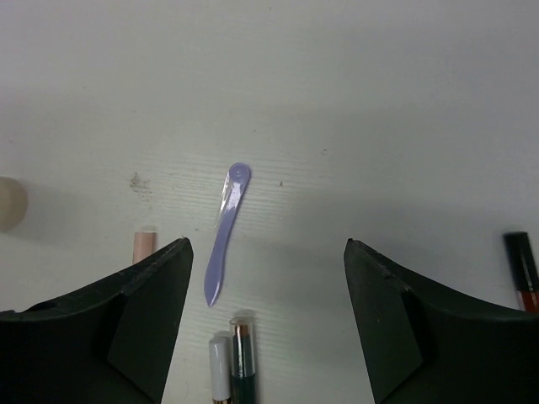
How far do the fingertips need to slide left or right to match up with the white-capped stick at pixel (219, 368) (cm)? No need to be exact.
Left by 3 cm
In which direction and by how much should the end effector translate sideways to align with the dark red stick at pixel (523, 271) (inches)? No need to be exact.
Right by 7 in
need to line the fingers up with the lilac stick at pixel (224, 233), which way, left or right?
Left
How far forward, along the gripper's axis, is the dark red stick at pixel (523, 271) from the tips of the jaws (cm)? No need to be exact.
3 cm
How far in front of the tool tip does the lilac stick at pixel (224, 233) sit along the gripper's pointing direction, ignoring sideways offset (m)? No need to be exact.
0.06 m
